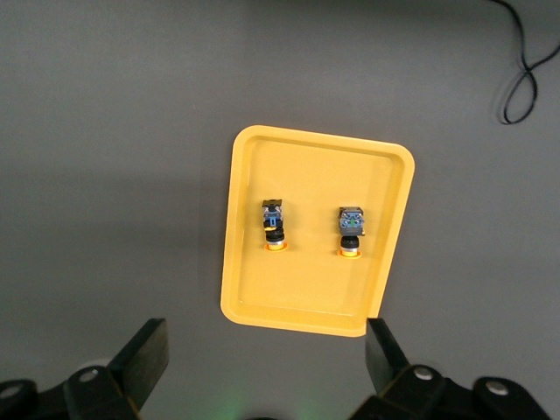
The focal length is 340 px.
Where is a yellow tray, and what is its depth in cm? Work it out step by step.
Position in the image: (315, 167)
Opposite edges: (227, 221), (395, 244)
Size in the image = sqrt((395 - 227)^2 + (244 - 221)^2) = 170 px
True size: about 26.4 cm
Distance = focal length * true size / size in the image = 340 * 26.4 / 170 = 52.8 cm
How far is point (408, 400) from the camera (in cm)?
9.0
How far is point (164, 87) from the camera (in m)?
0.489
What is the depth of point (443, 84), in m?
0.480
